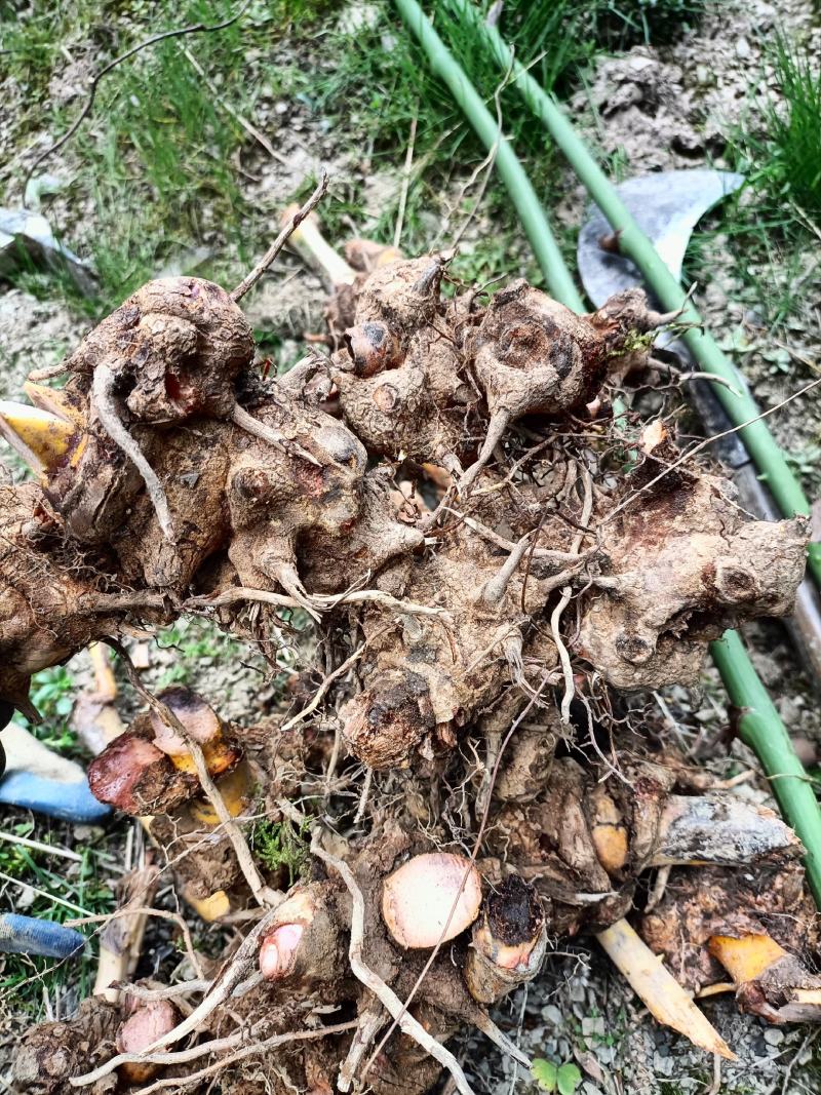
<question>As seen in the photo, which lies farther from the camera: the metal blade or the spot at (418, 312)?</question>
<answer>The metal blade is more distant.</answer>
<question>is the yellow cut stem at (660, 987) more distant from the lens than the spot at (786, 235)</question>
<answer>Nope.</answer>
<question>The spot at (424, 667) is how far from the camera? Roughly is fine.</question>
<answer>Approximately 53 centimetres.</answer>
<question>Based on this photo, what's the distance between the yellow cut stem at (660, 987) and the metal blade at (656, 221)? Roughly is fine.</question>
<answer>It comes to 49 centimetres.</answer>
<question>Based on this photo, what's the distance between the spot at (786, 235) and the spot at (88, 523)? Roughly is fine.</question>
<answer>Just about 53 centimetres.</answer>
